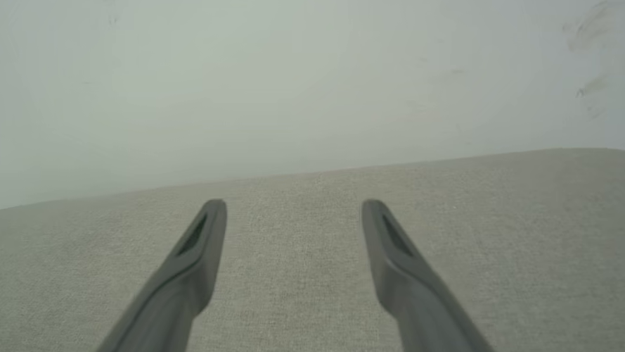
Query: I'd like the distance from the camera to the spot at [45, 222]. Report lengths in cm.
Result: I'd estimate 49.7 cm.
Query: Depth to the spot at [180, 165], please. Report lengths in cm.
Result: About 69.8 cm.
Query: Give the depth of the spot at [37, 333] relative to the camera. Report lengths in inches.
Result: Close to 11.4 in.
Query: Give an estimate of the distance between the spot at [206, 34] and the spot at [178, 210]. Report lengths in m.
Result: Looks like 0.307 m.
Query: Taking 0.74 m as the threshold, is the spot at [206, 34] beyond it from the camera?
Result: nope
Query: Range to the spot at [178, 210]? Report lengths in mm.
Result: Depth: 447 mm.
